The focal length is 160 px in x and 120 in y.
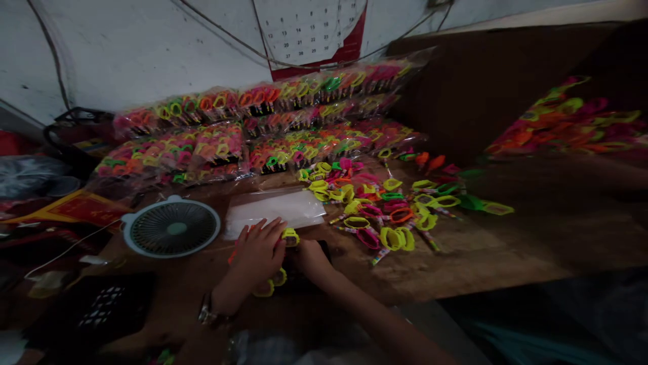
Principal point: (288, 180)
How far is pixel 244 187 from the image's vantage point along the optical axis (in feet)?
1.827

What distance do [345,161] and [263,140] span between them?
1.197 ft

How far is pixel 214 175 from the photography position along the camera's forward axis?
0.575 metres

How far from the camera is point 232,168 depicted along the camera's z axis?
562mm

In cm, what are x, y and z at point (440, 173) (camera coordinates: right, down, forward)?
(46.8, -2.8, 48.6)

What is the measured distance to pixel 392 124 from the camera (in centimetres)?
60.0

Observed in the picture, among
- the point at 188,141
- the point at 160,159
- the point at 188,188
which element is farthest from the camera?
the point at 188,188

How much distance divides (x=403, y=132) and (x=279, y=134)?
46.2 centimetres

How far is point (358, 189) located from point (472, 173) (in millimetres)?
352

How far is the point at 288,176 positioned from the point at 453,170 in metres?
0.520

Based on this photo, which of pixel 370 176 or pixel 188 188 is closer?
pixel 370 176

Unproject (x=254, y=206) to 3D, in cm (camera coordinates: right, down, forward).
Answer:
(-11.3, 11.3, 51.3)

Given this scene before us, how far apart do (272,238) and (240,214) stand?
244 mm

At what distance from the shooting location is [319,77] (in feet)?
1.751

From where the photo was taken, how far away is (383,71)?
0.533 m

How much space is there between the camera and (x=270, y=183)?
0.585 metres

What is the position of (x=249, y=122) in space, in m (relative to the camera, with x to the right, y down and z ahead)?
(-0.160, -0.306, 0.637)

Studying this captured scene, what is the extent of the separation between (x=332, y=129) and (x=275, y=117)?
0.788 feet

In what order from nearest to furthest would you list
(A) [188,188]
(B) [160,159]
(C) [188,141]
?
(B) [160,159] < (C) [188,141] < (A) [188,188]

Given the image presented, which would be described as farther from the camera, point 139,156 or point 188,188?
point 188,188

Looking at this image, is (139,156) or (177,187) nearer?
(139,156)

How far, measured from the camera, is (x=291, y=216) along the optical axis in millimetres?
451

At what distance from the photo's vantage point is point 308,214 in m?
0.448
